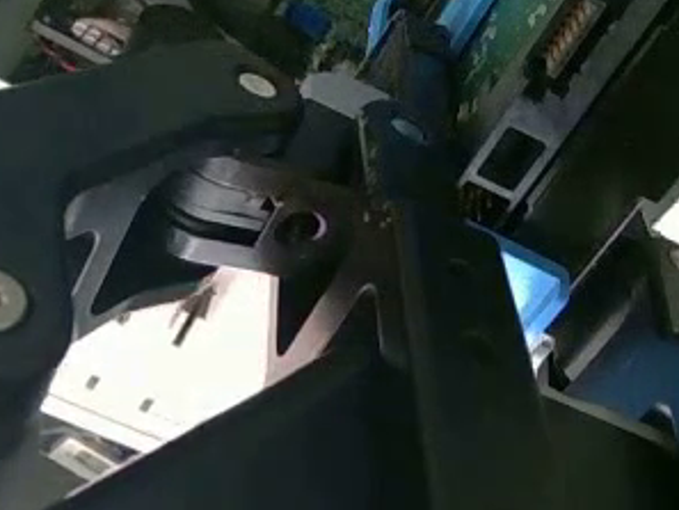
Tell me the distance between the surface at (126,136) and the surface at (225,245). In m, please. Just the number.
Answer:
0.021
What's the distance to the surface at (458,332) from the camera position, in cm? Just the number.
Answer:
8.3
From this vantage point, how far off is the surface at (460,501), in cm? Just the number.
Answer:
6.7
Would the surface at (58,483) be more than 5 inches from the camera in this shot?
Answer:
no
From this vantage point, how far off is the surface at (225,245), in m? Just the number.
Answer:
0.110
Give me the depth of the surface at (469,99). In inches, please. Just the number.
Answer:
5.3
